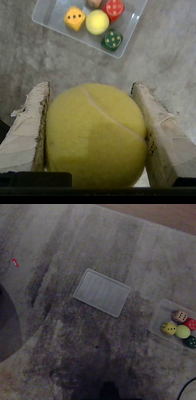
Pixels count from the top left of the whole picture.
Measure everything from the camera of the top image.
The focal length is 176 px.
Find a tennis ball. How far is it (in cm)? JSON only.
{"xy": [97, 21], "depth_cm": 47.0}
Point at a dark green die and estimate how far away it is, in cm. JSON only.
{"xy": [112, 40], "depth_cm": 48.2}
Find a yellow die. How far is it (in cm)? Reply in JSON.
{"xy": [73, 17], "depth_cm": 47.6}
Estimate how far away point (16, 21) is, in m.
0.533
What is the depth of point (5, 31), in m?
0.539
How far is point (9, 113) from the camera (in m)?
0.590
